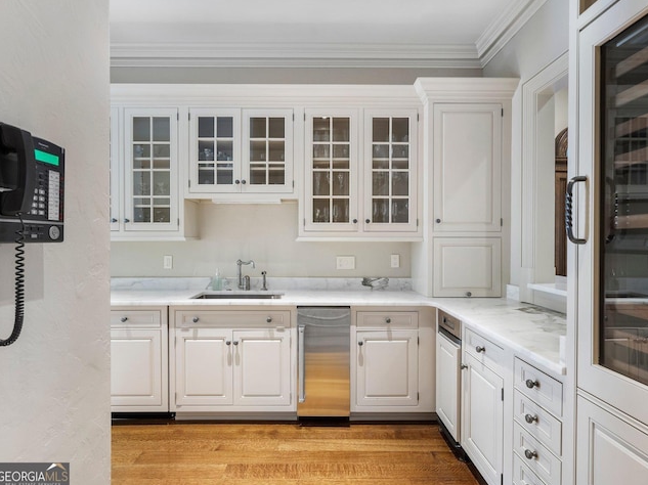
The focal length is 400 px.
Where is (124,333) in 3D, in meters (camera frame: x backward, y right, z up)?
(-2.77, -1.37, -0.62)

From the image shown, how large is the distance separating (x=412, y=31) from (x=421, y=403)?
2747 mm

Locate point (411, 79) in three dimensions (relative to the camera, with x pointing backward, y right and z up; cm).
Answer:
(-336, 73, 136)

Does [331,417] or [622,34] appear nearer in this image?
[622,34]

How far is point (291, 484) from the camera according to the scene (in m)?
2.14

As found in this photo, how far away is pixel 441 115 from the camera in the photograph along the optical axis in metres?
2.90

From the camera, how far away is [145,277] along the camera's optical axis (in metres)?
3.34

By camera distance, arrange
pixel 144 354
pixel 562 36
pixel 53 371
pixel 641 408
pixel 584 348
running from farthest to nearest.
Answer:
pixel 144 354 > pixel 562 36 > pixel 584 348 > pixel 641 408 > pixel 53 371

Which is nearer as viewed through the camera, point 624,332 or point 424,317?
point 624,332

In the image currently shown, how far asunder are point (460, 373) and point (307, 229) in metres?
1.44

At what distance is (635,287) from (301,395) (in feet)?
7.03

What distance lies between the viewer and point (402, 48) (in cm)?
328

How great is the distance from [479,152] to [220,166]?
1904 mm

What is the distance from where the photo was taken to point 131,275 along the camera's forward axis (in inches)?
132

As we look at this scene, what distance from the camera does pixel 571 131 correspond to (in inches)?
50.8

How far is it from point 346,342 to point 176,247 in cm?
164

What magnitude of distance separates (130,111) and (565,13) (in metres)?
2.92

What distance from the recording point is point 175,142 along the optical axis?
9.86 ft

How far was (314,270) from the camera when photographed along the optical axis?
338 centimetres

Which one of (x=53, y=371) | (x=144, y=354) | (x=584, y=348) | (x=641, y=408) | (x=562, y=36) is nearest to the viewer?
(x=53, y=371)

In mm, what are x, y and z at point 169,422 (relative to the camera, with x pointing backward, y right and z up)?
(-2834, -1089, -1266)

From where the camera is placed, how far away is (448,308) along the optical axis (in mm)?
2529
